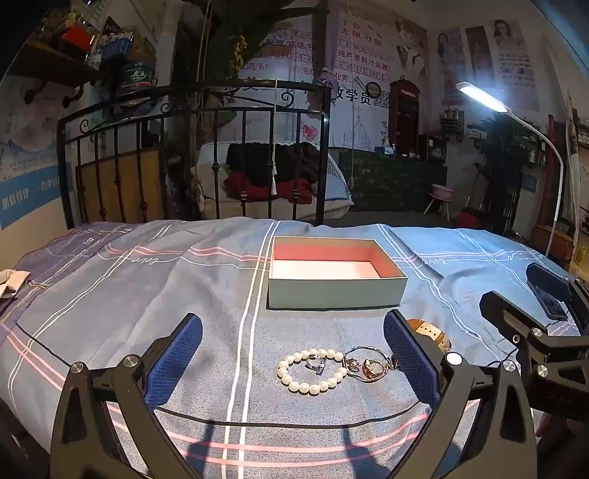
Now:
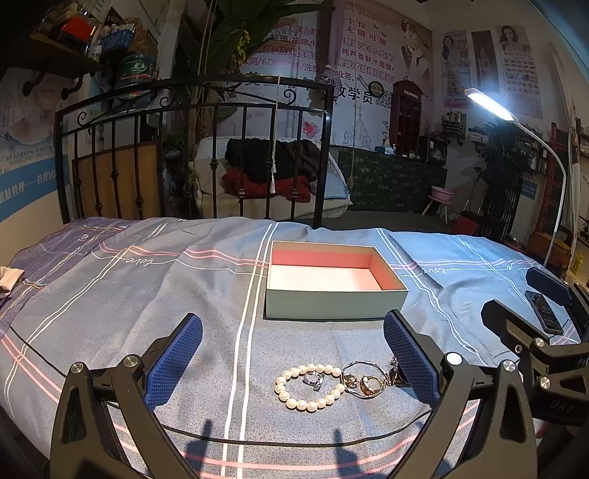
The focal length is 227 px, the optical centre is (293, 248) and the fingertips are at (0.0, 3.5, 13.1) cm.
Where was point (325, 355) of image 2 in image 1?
[328, 341]
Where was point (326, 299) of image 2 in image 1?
[327, 287]
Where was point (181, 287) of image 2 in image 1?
[186, 282]
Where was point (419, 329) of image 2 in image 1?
[421, 316]
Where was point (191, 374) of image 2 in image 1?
[194, 365]
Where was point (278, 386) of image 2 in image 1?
[281, 370]
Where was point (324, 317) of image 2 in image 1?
[327, 306]
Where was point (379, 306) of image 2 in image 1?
[380, 294]
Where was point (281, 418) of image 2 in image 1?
[283, 400]
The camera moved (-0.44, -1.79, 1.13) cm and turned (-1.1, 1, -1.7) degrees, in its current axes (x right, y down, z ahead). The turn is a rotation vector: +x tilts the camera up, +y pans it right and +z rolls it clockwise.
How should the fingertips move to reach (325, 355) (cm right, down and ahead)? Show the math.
In image 1: (328, 341)
Lens distortion: too large to triangulate
Depth by eye ≈ 23.5 cm
Right of the camera ≈ 3.6 cm
Down from the camera ≈ 12.1 cm
From the fingertips = (right, down, depth) - fingertips = (3.6, 12.1, 23.5) - (0.0, 3.5, 13.1) = (3.6, 8.6, 10.4) cm
Would closing now pinch that exact spot? no
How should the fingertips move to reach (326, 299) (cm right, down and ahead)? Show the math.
In image 1: (327, 287)
Lens distortion: small
With the camera's turn undone = (327, 287) rotated by (1.1, -1, 1.7) degrees = (322, 283)
Disparity in y = 283 - 299 = -16 px
Pixels from centre = 283 - 248 = 35 px
Depth = (focal length · move down - pixels from centre · move ahead) / disparity = (227 · (-1.79) - 35 · 1.13) / (-16) = (-406.33 - 39.55) / (-16) = -445.88 / (-16) = 27.9 cm
Right of the camera = (x - centre x) · depth / focal length = (326 - 293) · 27.9 / 227 = 4.1 cm
Down from the camera = (y - centre y) · depth / focal length = (299 - 248) · 27.9 / 227 = 6.3 cm
From the fingertips = (right, down, depth) - fingertips = (4.1, 6.3, 27.9) - (0.0, 3.5, 13.1) = (4.1, 2.8, 14.8) cm
Would closing now pinch that exact spot? no
